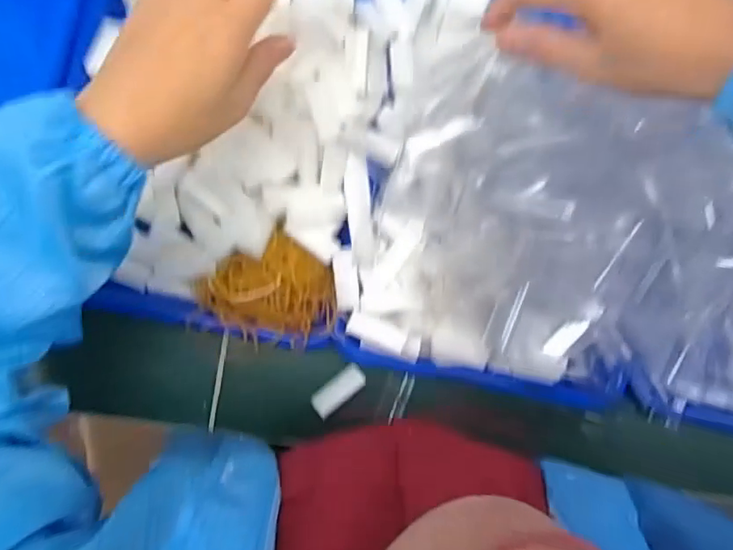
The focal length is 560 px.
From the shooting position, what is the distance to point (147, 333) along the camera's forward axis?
463 millimetres

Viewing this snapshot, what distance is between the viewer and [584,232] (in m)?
0.404

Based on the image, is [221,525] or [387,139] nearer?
[221,525]

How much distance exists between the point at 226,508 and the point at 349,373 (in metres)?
0.190

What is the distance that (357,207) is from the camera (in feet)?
1.394

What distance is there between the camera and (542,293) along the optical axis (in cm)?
42.2

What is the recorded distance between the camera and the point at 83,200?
27.4 cm

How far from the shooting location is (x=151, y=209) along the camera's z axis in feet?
1.393

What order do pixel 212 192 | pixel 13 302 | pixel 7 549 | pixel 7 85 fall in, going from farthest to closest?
1. pixel 7 85
2. pixel 212 192
3. pixel 13 302
4. pixel 7 549

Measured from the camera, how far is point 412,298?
0.426 m

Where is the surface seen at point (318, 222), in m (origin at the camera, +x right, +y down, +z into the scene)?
(-0.037, -0.041, 0.433)

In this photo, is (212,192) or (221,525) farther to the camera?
(212,192)

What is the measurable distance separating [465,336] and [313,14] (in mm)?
271

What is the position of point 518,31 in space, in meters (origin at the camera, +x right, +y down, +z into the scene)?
(0.088, -0.142, 0.328)

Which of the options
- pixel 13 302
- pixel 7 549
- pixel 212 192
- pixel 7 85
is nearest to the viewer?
pixel 7 549

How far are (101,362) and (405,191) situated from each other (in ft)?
0.933

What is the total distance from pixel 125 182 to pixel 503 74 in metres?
0.271

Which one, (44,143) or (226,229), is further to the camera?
(226,229)

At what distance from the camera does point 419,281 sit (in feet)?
1.419

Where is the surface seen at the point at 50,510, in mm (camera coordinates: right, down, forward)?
(-151, 113, 261)

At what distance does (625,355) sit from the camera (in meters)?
0.429

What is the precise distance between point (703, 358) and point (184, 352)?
0.430 meters

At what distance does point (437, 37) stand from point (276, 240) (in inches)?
7.95
